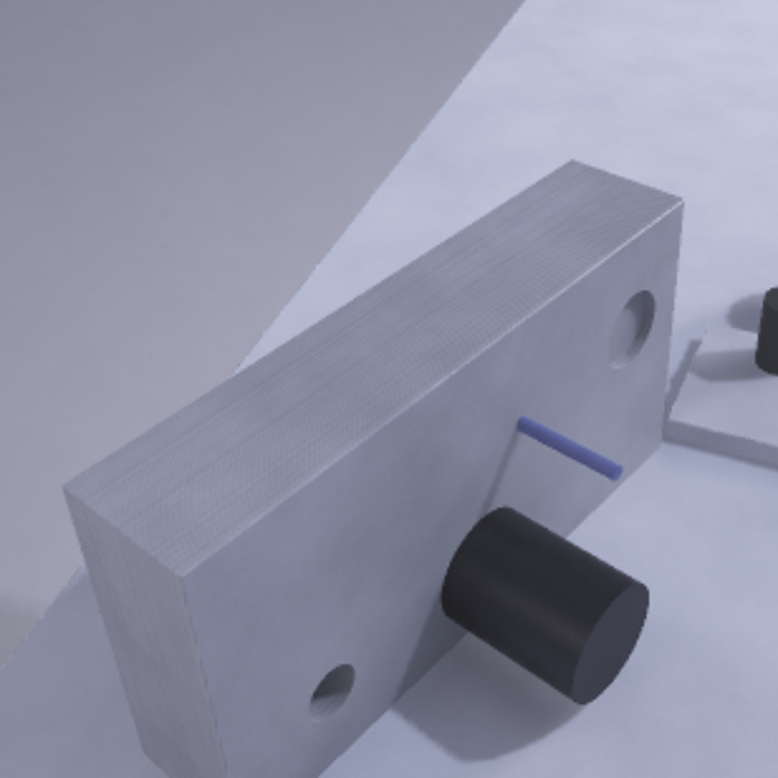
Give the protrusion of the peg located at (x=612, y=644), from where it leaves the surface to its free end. 1.8 in
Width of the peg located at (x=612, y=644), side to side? 1.5 in
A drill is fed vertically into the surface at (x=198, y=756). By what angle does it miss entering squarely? 90°
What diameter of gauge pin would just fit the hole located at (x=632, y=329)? 1.1 in
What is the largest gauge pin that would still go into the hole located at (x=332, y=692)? 0.7 in
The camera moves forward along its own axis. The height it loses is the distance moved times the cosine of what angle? 51°
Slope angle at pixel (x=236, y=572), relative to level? 90°
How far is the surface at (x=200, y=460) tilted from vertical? 90°
